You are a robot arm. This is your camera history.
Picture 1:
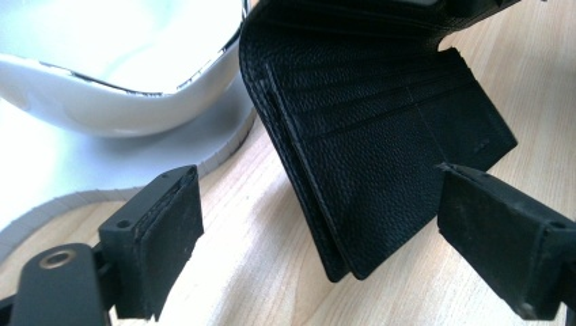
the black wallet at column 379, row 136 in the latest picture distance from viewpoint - 14.1 cm
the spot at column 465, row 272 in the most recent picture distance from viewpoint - 17.2 cm
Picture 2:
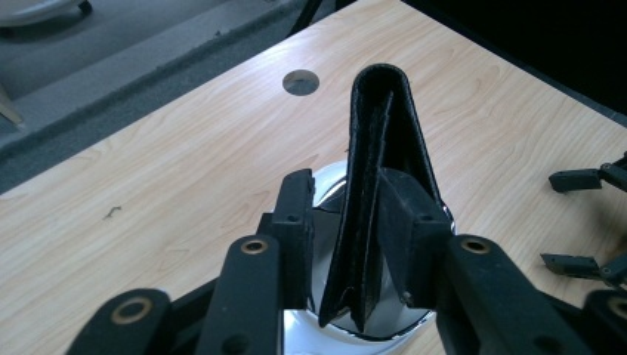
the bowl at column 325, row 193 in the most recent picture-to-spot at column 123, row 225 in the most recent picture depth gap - 11.3 cm
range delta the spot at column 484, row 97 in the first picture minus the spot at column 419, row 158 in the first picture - 6.7 cm
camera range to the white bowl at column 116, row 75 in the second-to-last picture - 19.8 cm
